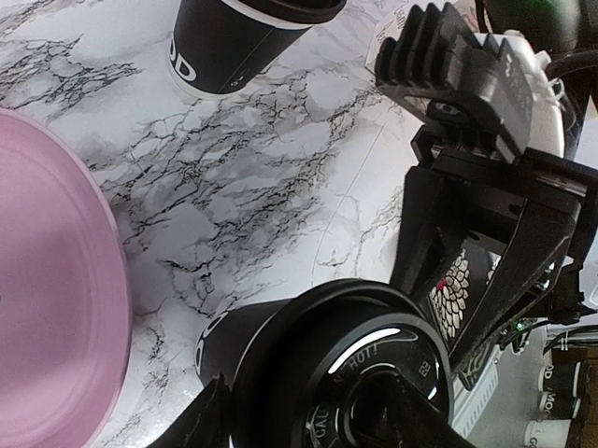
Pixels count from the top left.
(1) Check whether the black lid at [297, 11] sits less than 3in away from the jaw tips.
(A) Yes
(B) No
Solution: (B) No
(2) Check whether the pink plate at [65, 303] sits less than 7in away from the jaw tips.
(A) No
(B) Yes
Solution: (B) Yes
